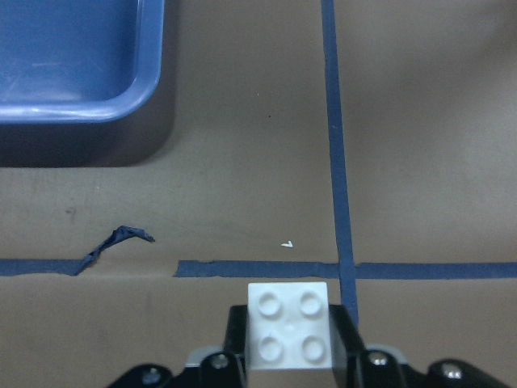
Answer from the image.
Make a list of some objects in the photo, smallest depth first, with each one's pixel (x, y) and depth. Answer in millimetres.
1. blue tape: [8, 267], 220 mm
2. blue tape: [224, 268], 229 mm
3. blue tape: [378, 271], 235 mm
4. blue tape: [337, 149], 259 mm
5. blue plastic bin: [61, 61], 264 mm

